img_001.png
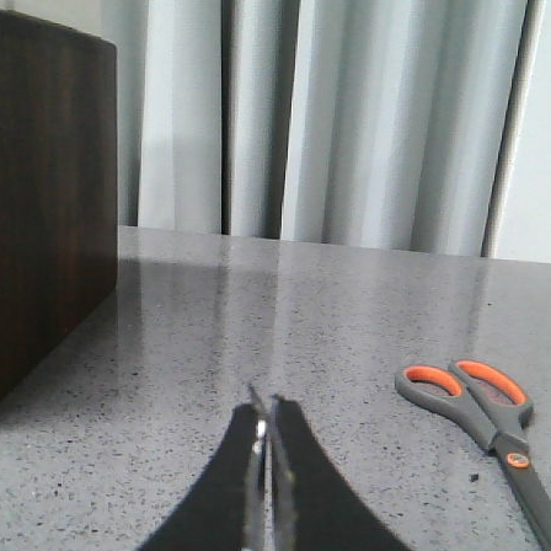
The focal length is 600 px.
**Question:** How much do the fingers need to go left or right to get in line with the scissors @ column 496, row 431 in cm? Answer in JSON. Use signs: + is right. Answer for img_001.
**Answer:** {"right_cm": 12.7}

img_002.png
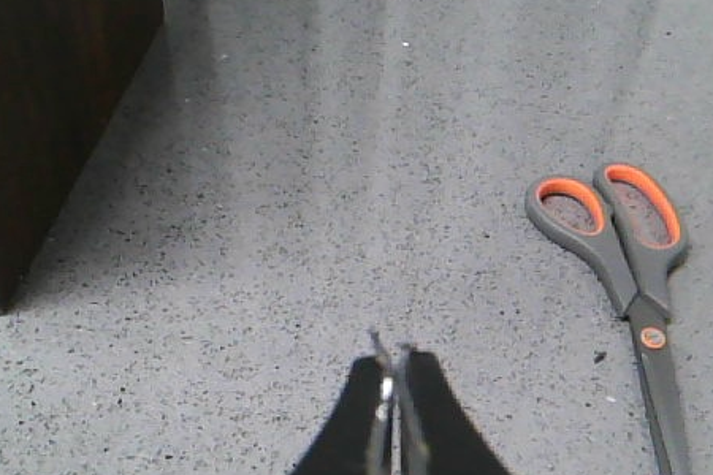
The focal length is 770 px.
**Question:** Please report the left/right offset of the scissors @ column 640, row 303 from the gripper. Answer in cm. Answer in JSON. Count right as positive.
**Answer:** {"right_cm": 11.5}

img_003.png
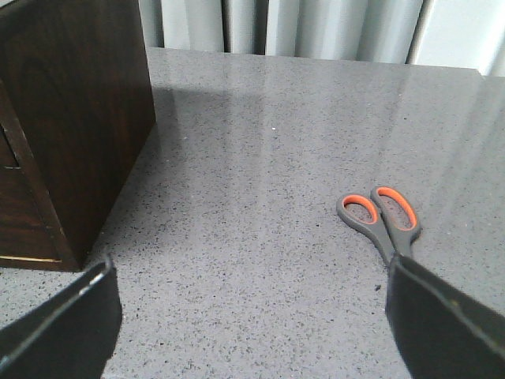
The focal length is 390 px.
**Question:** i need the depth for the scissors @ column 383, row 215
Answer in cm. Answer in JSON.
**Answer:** {"estimate_cm": 39.0}

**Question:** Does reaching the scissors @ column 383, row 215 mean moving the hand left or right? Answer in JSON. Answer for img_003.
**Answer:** {"estimate": "right"}

